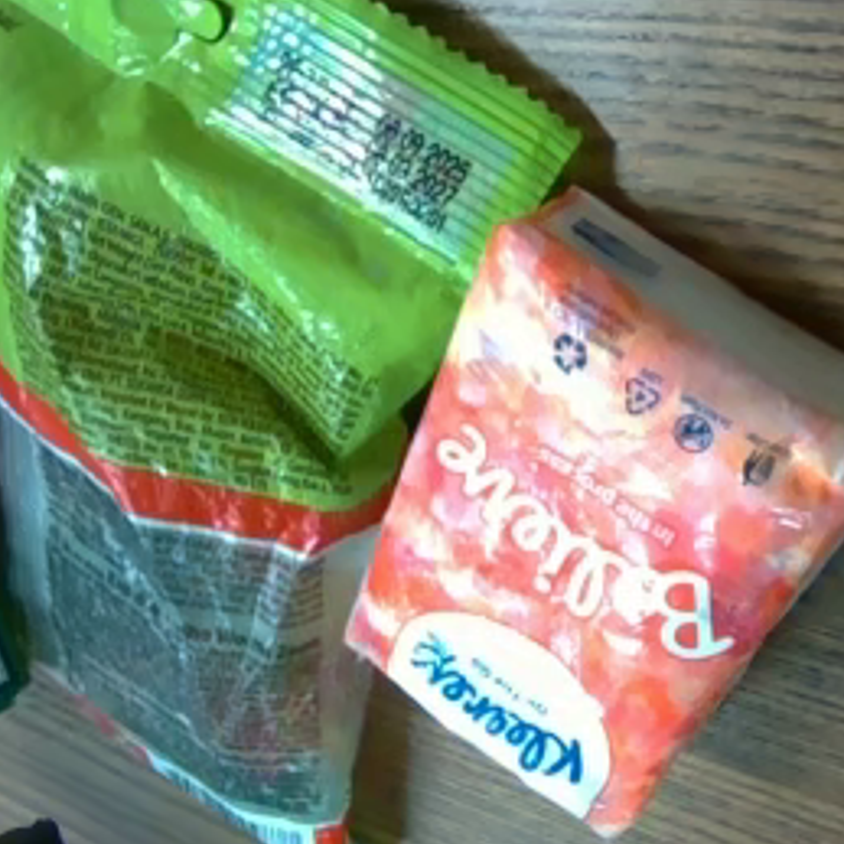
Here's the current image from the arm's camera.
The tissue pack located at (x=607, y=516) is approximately 2.0 inches in width.
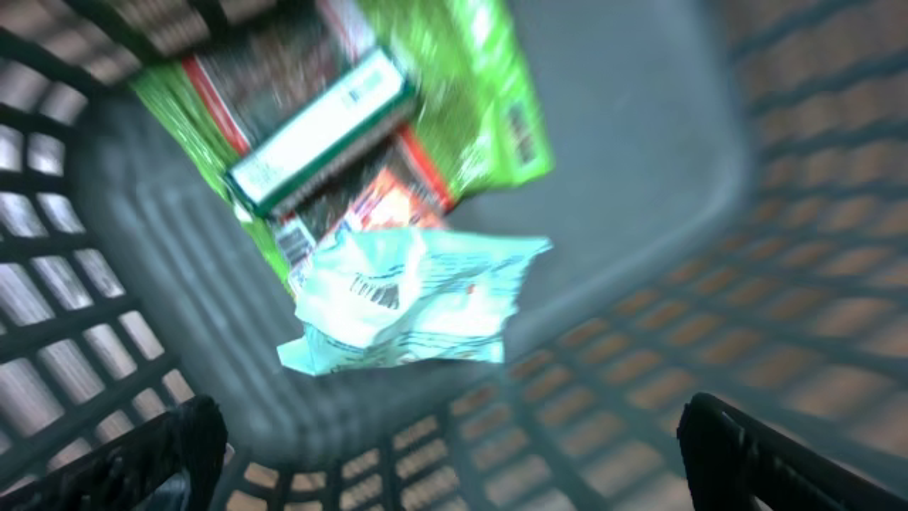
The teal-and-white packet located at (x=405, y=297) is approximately 2.7 inches in width.
